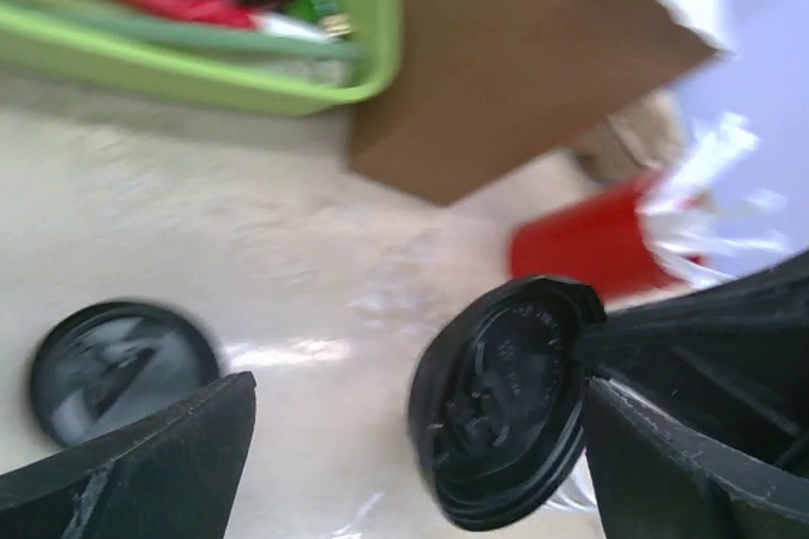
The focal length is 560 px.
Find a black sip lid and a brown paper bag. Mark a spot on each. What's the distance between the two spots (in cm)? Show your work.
Black sip lid: pixel (502, 400), depth ≈ 19.2 cm
Brown paper bag: pixel (509, 58), depth ≈ 33.0 cm
Difference across the image ≈ 17.6 cm
Depth difference = 33.0 - 19.2 = 13.8 cm
Distance = √(difference across the image² + depth difference²) = √(17.6² + 13.8²) = 22.4 cm
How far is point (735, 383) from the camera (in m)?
0.193
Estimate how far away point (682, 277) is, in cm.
45.4
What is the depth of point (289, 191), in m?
0.426
